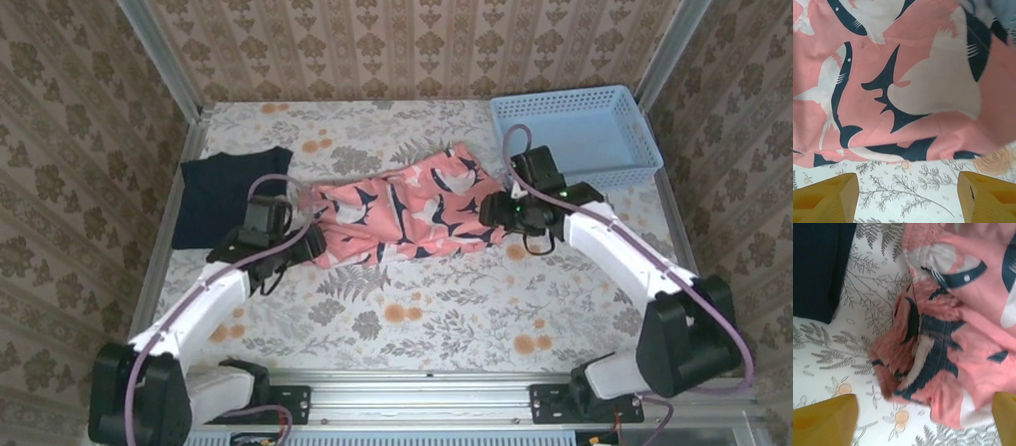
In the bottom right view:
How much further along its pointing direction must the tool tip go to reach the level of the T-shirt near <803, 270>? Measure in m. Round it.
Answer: 0.08
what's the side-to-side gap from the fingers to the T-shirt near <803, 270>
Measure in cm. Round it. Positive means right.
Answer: -10
